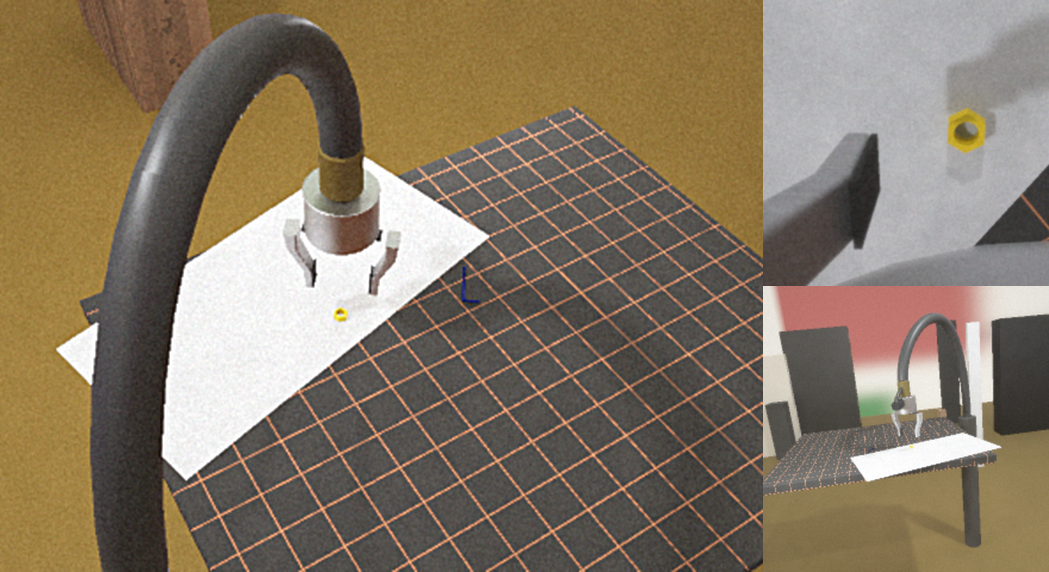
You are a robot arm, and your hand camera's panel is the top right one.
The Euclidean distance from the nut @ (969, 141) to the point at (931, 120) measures 2.0 cm.
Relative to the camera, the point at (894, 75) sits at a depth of 17.8 cm.
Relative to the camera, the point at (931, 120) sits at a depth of 18.4 cm.
